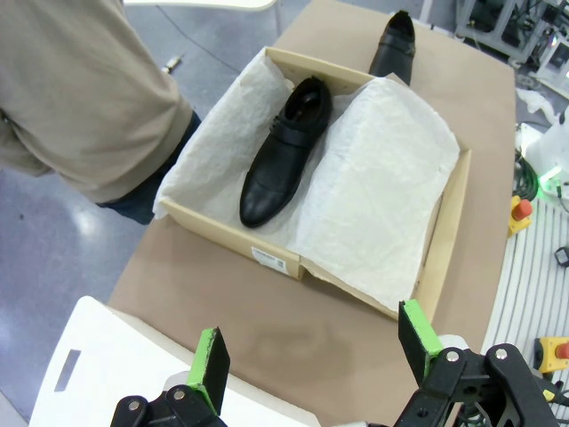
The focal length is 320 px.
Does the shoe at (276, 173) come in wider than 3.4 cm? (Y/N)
Y.
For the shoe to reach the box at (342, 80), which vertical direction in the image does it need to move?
Up.
